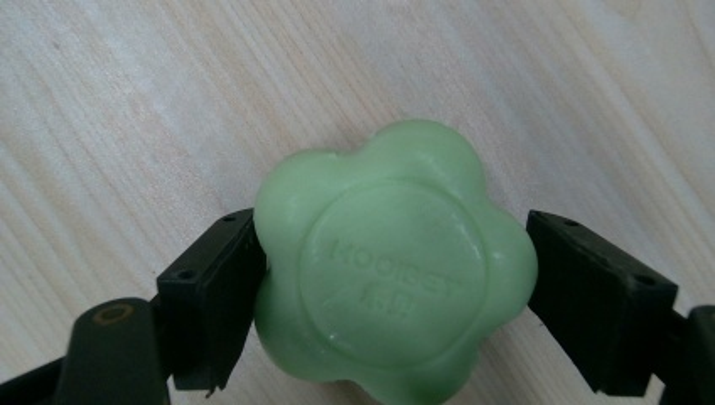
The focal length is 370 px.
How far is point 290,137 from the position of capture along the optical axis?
0.105 metres

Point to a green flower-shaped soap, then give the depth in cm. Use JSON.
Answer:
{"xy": [392, 262], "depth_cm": 6.4}

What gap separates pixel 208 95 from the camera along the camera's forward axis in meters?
0.103

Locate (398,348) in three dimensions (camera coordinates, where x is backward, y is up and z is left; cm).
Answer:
(-6.6, -2.6, -0.8)

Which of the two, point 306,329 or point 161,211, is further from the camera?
point 161,211

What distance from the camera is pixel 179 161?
10.4 centimetres

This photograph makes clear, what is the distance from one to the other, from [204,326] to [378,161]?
0.139ft

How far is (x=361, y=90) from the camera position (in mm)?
105

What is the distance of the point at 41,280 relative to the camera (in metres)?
0.105

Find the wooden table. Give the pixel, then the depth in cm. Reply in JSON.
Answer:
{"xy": [127, 100], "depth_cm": 10.2}

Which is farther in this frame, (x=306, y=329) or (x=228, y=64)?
(x=228, y=64)

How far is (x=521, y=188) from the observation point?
0.359 ft

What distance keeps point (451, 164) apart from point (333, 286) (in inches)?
1.20

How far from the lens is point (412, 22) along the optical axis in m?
0.104

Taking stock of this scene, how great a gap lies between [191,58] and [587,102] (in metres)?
0.115

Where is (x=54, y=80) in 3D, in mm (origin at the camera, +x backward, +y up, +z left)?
(-101, 34, 83)

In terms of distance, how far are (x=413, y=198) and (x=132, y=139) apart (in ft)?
0.278

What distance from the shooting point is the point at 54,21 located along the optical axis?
0.099m
